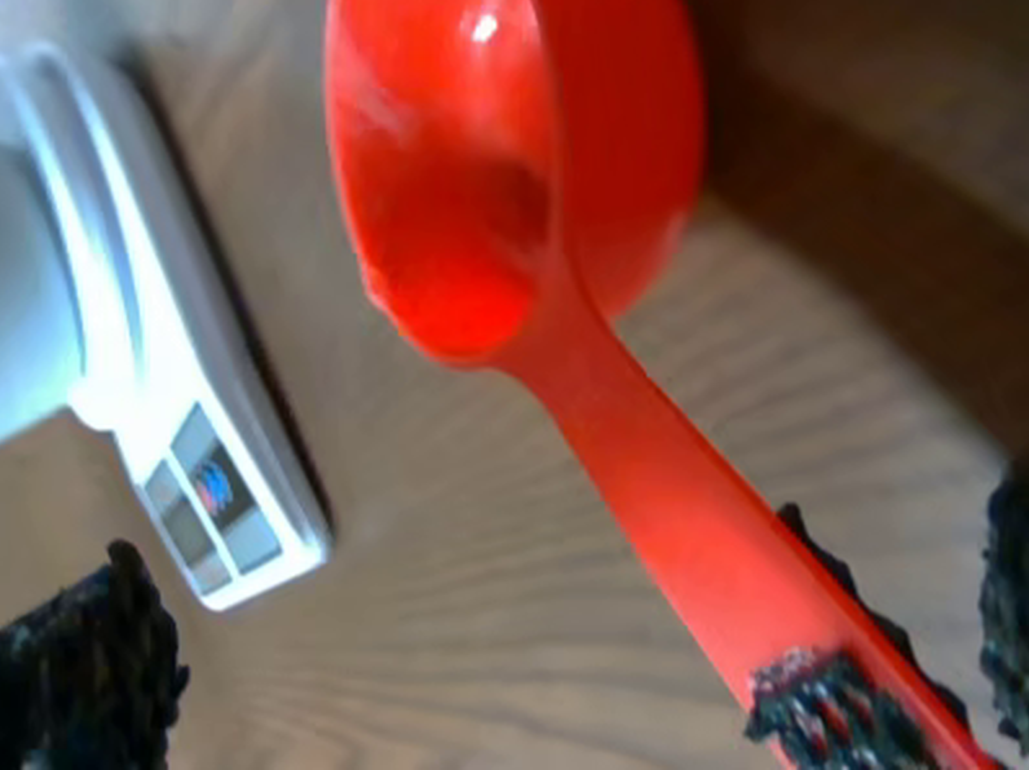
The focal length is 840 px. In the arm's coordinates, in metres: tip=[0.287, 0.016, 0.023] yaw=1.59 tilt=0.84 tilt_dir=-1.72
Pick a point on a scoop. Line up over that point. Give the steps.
Scoop: pixel (508, 60)
Where the gripper would land: (774, 480)
Offset right in the image ≈ -0.035 m
Offset up in the image ≈ 0.058 m
Image right, in the arm's axes = (cos(yaw), sin(yaw)) = (cos(1.59), sin(1.59)) = (-0.019, 1.000)
Image up, in the arm's axes = (-sin(yaw), cos(yaw)) = (-1.000, -0.019)
Move = offset right × image right + offset up × image up = -0.035 × (-0.019, 1.000) + 0.058 × (-1.000, -0.019) = (-0.057, -0.036) m
New position = tip + move = (0.287, 0.016) + (-0.057, -0.036) = (0.230, -0.020) m
Distance to move = √((-0.057)² + (-0.036)²) = 0.067 m
Lined up already (within 0.02 m)? 0.067 ≥ 0.02, so no
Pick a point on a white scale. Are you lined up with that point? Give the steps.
White scale: pixel (169, 391)
Where the gripper would land: (774, 480)
Offset right in the image ≈ -0.221 m
Offset up in the image ≈ -0.053 m (measured parallel to the ground, though from here the point appears above the landing spot)
Image right, in the arm's axes = (cos(yaw), sin(yaw)) = (cos(1.59), sin(1.59)) = (-0.019, 1.000)
Image up, in the arm's axes = (-sin(yaw), cos(yaw)) = (-1.000, -0.019)
Move = offset right × image right + offset up × image up = -0.221 × (-0.019, 1.000) + (-0.053) × (-1.000, -0.019) = (0.057, -0.220) m
New position = tip + move = (0.287, 0.016) + (0.057, -0.220) = (0.344, -0.204) m
Distance to move = √(0.057² + (-0.220)²) = 0.227 m
Lined up (within 0.02 m)? 0.227 ≥ 0.02, so no
